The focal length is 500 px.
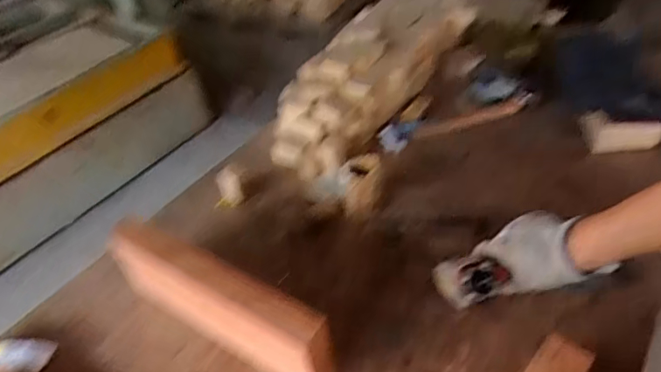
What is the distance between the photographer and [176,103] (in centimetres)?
180.2

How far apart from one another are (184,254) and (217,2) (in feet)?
6.607

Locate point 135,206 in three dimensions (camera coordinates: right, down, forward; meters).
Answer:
(-0.808, 0.085, 2.062)

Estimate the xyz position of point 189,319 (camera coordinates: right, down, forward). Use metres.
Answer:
(-0.214, 0.202, 0.755)

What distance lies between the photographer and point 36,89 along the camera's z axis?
1.705 m

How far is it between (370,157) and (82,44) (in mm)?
1208

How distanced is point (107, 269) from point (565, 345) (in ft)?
2.169

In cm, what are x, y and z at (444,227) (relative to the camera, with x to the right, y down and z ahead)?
(19.3, 7.0, 84.2)

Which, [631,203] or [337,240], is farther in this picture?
[337,240]

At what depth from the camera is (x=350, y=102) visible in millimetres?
1003

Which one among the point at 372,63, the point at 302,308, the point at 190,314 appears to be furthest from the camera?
the point at 372,63

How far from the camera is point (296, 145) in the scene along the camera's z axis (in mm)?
1022

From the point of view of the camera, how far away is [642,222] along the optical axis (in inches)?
19.74

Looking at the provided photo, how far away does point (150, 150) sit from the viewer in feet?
6.327

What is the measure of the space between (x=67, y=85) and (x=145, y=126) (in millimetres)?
288

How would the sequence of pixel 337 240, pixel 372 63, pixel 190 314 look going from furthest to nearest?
pixel 372 63 → pixel 337 240 → pixel 190 314

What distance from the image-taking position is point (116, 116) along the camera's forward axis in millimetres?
1784

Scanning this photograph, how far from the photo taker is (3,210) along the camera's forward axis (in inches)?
72.83

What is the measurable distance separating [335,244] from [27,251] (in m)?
1.644

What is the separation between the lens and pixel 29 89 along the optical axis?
1704 millimetres

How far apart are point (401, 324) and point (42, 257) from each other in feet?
5.941

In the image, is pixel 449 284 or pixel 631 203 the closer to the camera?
pixel 631 203

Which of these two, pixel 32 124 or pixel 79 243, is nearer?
pixel 32 124
